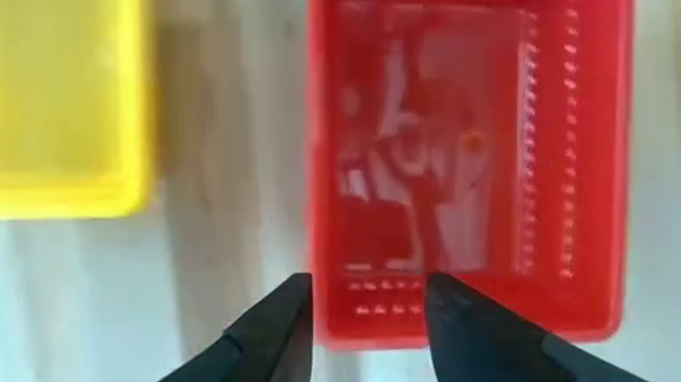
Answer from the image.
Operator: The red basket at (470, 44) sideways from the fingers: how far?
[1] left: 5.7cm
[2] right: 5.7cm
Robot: [2] right: 5.7cm
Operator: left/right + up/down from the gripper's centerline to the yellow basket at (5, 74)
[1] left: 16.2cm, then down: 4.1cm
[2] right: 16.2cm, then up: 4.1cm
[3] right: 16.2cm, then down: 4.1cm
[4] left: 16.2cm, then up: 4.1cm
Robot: [4] left: 16.2cm, then up: 4.1cm
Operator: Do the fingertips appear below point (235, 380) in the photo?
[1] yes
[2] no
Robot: [2] no
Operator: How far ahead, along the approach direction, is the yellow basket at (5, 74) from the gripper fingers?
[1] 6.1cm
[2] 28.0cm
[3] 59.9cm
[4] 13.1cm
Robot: [4] 13.1cm
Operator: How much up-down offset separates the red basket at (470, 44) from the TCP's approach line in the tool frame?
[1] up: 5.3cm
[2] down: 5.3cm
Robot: [1] up: 5.3cm
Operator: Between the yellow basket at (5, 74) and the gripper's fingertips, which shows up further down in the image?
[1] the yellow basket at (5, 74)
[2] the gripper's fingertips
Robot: [2] the gripper's fingertips
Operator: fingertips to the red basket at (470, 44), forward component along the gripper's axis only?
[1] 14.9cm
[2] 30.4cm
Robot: [1] 14.9cm
